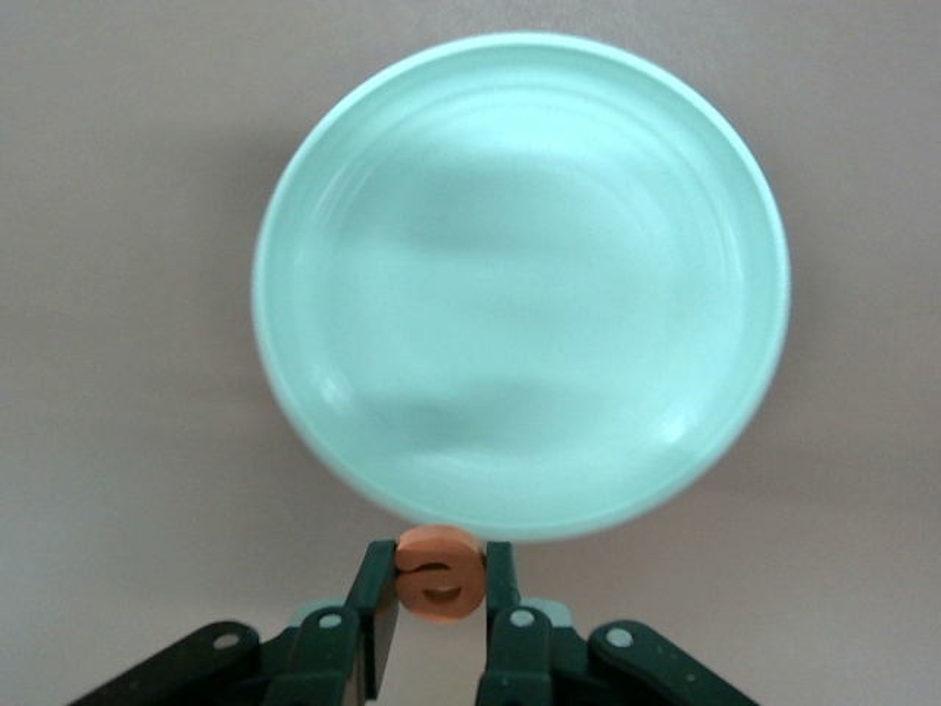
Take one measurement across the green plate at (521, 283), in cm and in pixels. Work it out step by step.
Actual span ≈ 19.4 cm
Edges: (262, 227), (781, 343)
Span in pixels = √((781 - 262)² + (343 - 227)²) = 532 px
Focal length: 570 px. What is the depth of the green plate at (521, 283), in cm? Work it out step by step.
Distance from the camera = focal length × actual span / span in pixels = 570 × 19.4 / 532 = 20.8 cm
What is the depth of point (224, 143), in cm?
21.3
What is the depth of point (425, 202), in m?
0.214
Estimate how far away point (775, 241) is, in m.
0.196
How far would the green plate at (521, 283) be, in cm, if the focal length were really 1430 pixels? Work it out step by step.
Distance from the camera = focal length × actual span / span in pixels = 1430 × 19.4 / 532 = 52.1 cm
